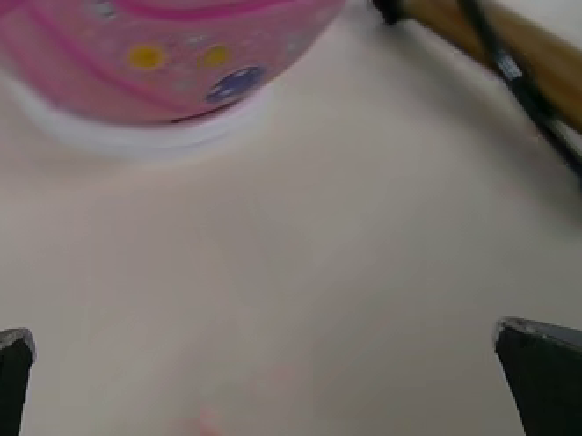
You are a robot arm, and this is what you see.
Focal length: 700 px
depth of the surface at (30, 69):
22.5 centimetres
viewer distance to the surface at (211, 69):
23.1 centimetres
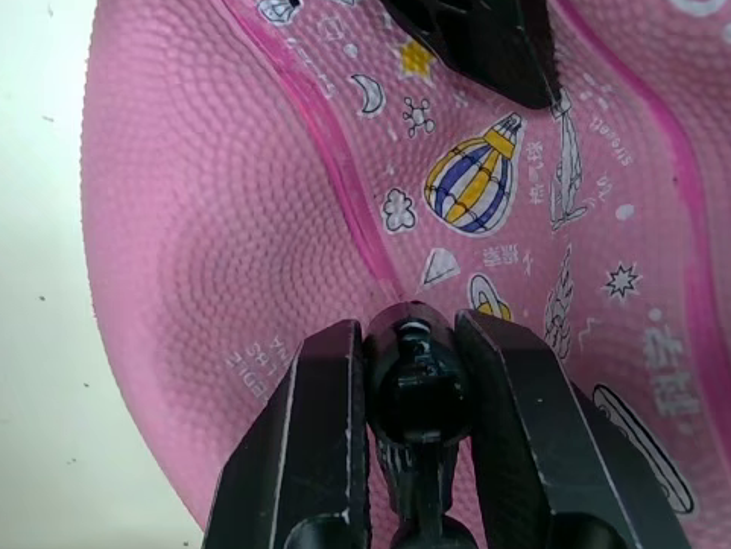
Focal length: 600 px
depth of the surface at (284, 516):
5.9 centimetres
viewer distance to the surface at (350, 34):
11.6 centimetres
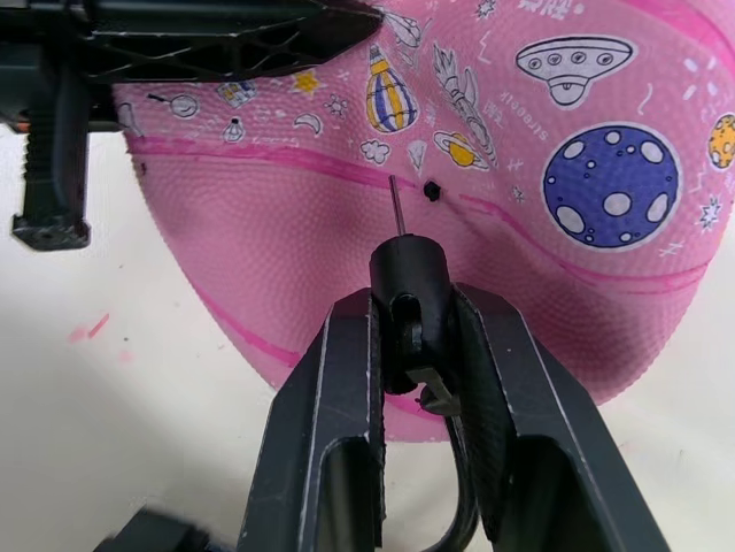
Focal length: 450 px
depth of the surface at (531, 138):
8.8 centimetres
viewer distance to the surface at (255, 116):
13.6 centimetres
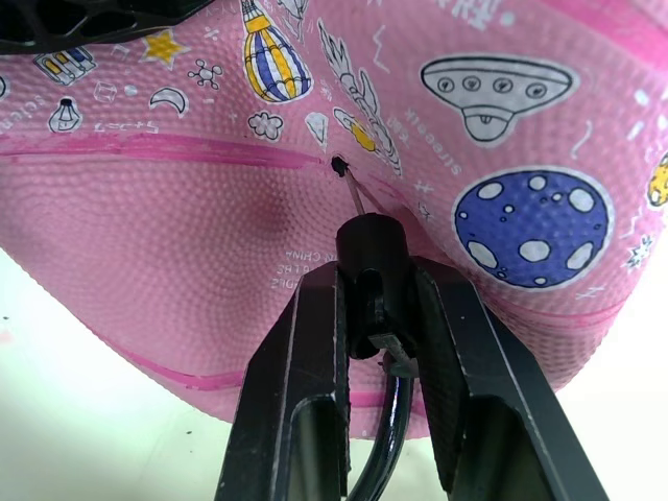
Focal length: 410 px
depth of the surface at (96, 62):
9.1 centimetres
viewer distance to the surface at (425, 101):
6.2 centimetres
